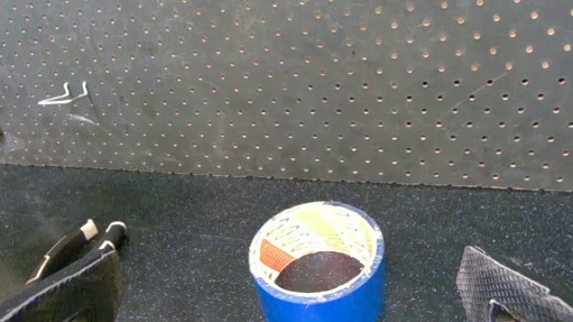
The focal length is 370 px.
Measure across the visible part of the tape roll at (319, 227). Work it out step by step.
Real span ≈ 8.2 cm
Opposite edges: (251, 271), (384, 269)
Span in pixels = √((384 - 251)² + (271 - 269)²) = 133 px
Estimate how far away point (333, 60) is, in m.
0.334
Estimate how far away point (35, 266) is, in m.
0.324
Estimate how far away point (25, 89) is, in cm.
47.8
